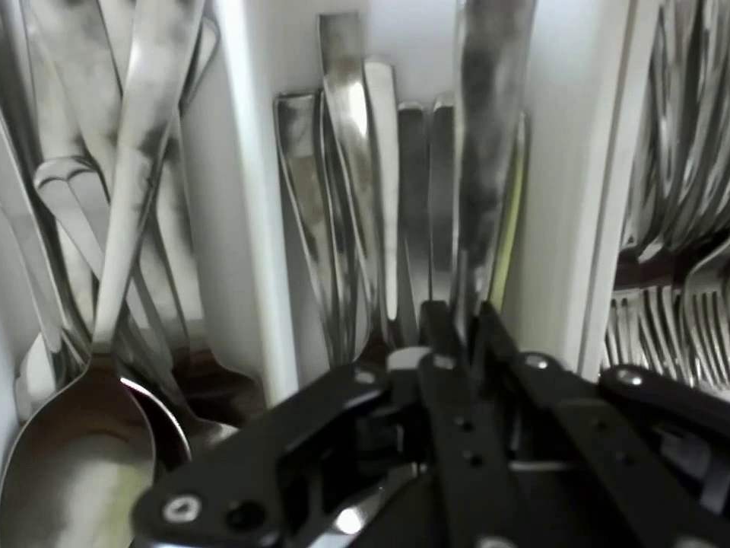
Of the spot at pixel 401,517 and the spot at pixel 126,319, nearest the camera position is the spot at pixel 401,517.
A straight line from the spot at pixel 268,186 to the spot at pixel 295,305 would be 6cm long.
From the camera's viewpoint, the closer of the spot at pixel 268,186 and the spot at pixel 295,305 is the spot at pixel 268,186.
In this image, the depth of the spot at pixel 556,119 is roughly 21cm.
